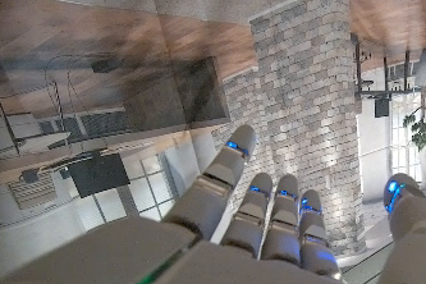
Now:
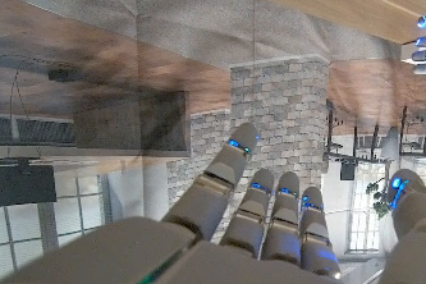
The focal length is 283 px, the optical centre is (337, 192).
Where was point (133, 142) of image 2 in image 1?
[178, 118]
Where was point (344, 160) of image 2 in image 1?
[377, 96]
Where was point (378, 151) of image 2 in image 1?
[411, 79]
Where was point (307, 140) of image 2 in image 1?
[337, 82]
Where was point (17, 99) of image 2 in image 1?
[75, 97]
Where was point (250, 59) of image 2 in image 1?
[266, 7]
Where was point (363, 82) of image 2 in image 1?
[388, 3]
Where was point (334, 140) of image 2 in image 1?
[364, 76]
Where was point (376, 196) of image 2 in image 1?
[413, 130]
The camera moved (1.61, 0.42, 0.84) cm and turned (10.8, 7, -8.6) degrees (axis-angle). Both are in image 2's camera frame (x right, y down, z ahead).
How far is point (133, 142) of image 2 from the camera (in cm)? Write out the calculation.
Match in image 1: (178, 118)
Lens distortion: small, but non-square pixels can throw off triangulation
Depth ≈ 52.5 cm
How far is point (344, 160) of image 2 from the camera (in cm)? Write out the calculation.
Match in image 1: (377, 96)
Lens distortion: small, but non-square pixels can throw off triangulation
Depth ≈ 89.5 cm
